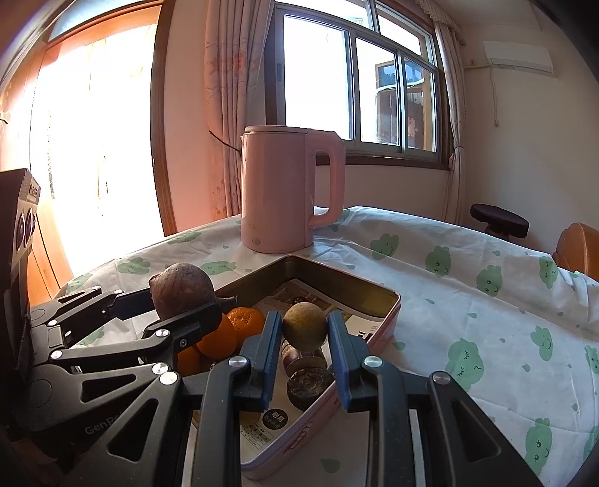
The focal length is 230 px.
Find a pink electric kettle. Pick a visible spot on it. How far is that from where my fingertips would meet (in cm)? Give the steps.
Where the fingertips would meet: pixel (303, 321), depth ≈ 12.9 cm
Pink electric kettle: pixel (280, 191), depth ≈ 35.9 cm
Ahead = object depth - fingertip depth = 35.9 - 12.9 = 23.0 cm
Right of the fingertips ≈ -3.5 cm
Down from the fingertips ≈ -14.4 cm
Total distance = sqrt(ahead^2 + right^2 + down^2) = sqrt(23.0^2 + (-3.5)^2 + (-14.4)^2) = 27.4 cm
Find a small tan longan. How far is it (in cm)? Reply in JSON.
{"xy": [304, 326], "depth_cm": 11.3}
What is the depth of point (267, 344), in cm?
9.0
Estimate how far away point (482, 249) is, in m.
0.28
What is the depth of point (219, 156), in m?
0.86
